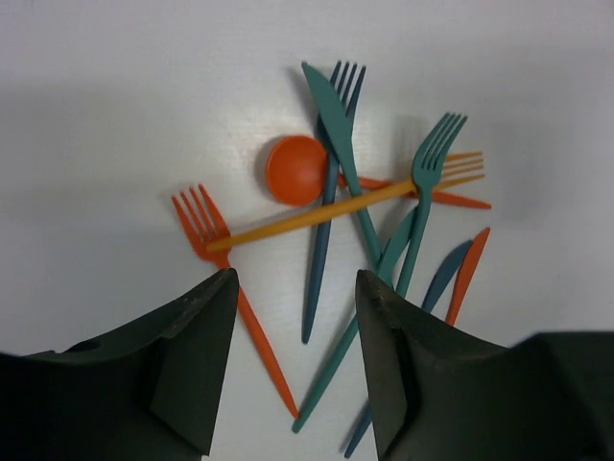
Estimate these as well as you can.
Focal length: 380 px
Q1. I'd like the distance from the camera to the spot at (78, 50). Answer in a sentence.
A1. In camera coordinates, the spot at (78, 50) has a depth of 17.7 centimetres.

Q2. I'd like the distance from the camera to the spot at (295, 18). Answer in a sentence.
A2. In camera coordinates, the spot at (295, 18) has a depth of 20.4 centimetres.

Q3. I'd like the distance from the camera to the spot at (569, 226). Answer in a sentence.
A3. In camera coordinates, the spot at (569, 226) has a depth of 30.7 centimetres.

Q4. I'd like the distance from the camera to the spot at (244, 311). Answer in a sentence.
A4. In camera coordinates, the spot at (244, 311) has a depth of 23.0 centimetres.

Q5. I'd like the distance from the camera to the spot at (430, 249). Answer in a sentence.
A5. In camera coordinates, the spot at (430, 249) has a depth of 26.8 centimetres.

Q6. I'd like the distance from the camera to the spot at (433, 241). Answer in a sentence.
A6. In camera coordinates, the spot at (433, 241) has a depth of 26.7 centimetres.

